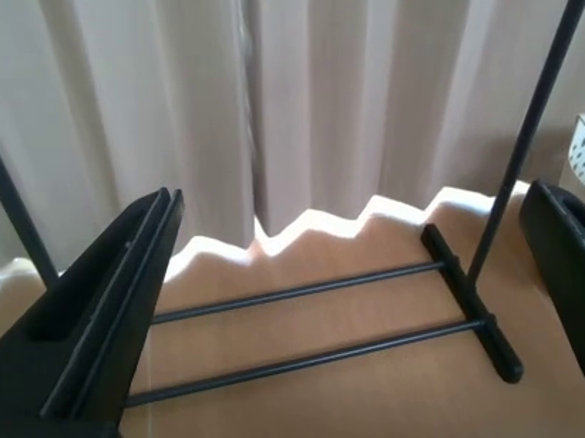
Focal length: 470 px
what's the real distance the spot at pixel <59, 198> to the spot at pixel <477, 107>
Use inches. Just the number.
35.6
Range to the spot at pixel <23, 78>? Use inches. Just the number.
29.7
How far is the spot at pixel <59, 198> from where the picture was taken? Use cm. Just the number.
92.8
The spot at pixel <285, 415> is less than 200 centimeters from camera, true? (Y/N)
Y
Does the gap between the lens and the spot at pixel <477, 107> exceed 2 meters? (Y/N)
N
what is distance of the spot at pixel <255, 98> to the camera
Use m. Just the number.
0.850
